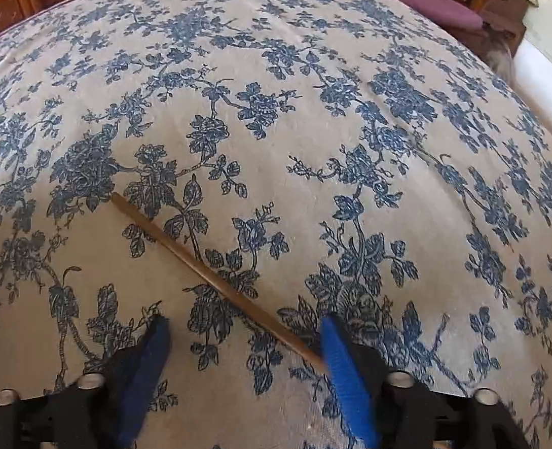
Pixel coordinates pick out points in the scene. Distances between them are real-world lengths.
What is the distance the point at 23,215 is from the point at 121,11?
0.306m

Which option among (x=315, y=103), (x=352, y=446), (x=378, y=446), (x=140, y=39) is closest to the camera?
(x=378, y=446)

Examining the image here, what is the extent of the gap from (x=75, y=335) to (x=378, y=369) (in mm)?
125

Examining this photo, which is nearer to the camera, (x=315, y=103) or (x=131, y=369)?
(x=131, y=369)

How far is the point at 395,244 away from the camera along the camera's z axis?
0.488 feet

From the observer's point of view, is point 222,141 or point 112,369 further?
point 222,141

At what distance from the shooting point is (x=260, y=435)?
0.334 ft

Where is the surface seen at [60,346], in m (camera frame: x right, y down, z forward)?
(-0.097, 0.055, 0.109)

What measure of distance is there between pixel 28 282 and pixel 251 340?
0.391ft

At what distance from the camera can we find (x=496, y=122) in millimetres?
220

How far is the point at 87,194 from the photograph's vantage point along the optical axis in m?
0.150

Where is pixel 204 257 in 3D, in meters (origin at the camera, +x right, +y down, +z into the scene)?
(-0.032, 0.015, 0.138)

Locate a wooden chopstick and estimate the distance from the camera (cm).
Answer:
(207, 274), 13.4 cm

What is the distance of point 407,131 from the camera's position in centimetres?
19.3

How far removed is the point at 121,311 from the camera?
0.399 ft

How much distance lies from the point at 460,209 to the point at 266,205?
4.57 inches

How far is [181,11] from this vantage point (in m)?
0.279

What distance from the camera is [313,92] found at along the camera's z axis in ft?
0.673
